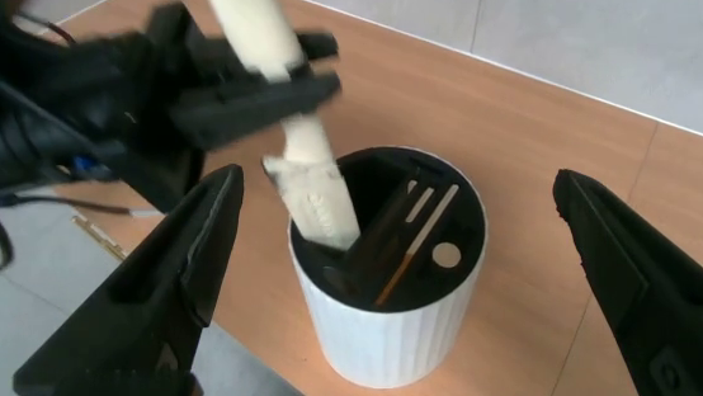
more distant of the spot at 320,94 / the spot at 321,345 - the spot at 321,345
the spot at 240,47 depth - 21.3 cm
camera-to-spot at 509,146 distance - 57.9 cm
